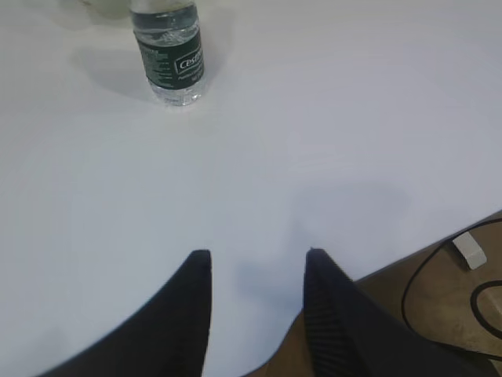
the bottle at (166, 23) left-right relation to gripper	Left.
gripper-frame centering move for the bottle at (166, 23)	7.5 centimetres to the left; 7.4 centimetres up.
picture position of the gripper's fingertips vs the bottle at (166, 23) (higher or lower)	Lower.
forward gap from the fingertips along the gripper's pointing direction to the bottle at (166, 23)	24.9 centimetres.
